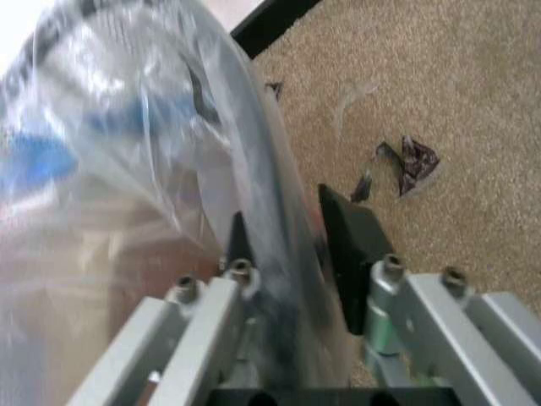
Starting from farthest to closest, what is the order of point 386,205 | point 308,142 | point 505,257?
point 308,142, point 386,205, point 505,257

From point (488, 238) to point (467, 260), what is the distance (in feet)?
0.074

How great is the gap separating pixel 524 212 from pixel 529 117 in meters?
0.066

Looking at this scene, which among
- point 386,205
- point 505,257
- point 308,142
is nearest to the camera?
point 505,257

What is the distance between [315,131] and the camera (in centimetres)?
35.9

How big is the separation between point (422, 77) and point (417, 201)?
0.106 meters

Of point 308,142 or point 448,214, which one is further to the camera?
point 308,142

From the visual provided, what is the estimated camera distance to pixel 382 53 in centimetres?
33.1

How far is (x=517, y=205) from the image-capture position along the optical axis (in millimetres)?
237

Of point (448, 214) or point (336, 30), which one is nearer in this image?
point (448, 214)

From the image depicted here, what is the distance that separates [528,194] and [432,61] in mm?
136

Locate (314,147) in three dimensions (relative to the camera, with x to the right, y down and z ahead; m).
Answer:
(0.060, -0.056, 0.356)

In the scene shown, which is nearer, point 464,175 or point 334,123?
point 464,175

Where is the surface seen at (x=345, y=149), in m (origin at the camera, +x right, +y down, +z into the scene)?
(0.094, -0.051, 0.333)

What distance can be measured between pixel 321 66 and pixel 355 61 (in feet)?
0.149

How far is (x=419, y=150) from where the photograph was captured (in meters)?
0.289

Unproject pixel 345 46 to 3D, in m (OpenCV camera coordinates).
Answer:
(0.102, -0.157, 0.360)

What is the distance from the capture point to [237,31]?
0.407m

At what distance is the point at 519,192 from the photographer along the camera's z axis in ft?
0.781

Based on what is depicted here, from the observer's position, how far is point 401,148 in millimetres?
300

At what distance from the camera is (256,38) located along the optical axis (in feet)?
1.370

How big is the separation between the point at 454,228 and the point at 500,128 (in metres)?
0.081

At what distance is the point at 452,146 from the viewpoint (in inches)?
10.74
